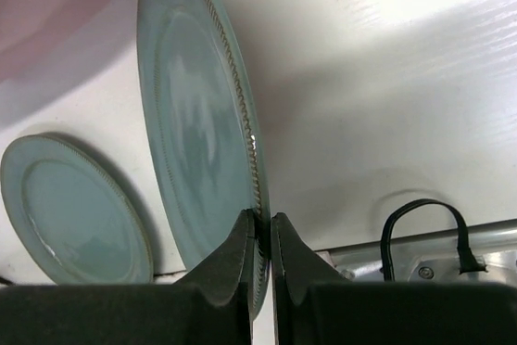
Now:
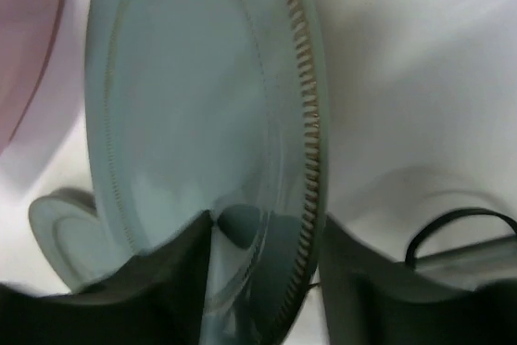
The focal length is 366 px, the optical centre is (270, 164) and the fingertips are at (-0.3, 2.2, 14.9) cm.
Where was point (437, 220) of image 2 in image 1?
[399, 210]
